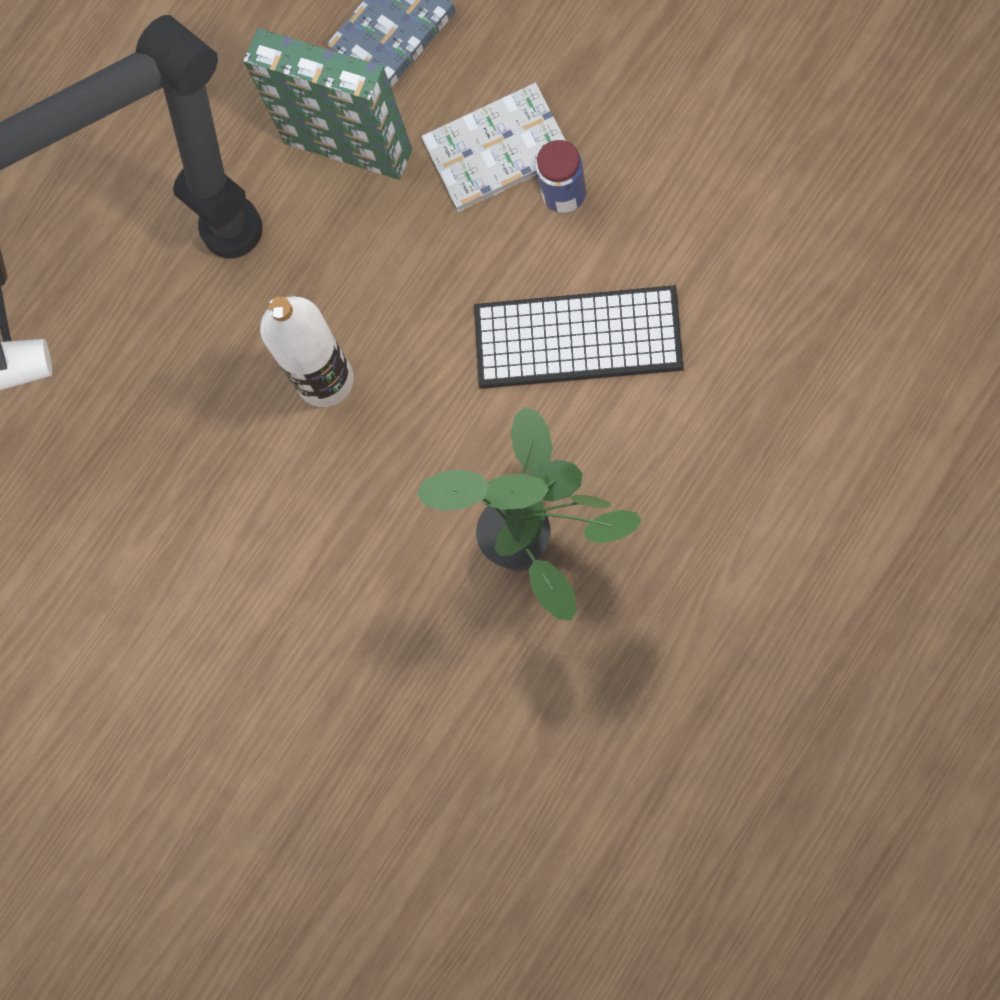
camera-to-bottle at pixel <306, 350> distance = 2.59 metres
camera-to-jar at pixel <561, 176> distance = 2.73 metres
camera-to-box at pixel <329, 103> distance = 2.70 metres
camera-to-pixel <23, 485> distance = 2.83 metres
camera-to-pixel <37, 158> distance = 2.97 metres
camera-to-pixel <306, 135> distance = 2.86 metres
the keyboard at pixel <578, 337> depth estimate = 2.78 metres
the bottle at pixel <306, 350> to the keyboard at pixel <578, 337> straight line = 0.43 metres
